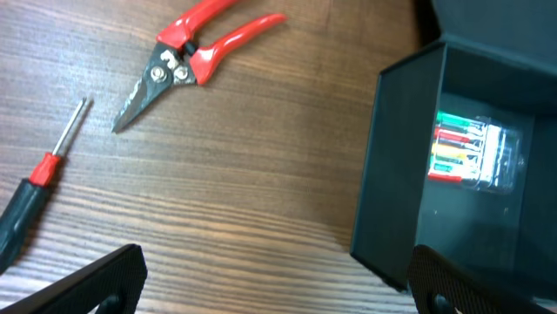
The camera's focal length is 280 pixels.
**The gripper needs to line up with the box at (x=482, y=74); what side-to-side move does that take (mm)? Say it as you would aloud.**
right: one hundred seventy-one millimetres

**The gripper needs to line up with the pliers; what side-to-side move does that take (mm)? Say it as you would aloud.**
left: seventy-seven millimetres

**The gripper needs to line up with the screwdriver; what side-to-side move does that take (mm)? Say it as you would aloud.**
left: one hundred eighty-three millimetres

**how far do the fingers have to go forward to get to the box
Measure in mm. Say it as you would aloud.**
one hundred seventy-one millimetres

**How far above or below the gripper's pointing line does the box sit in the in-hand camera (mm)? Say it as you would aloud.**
up: thirty-one millimetres

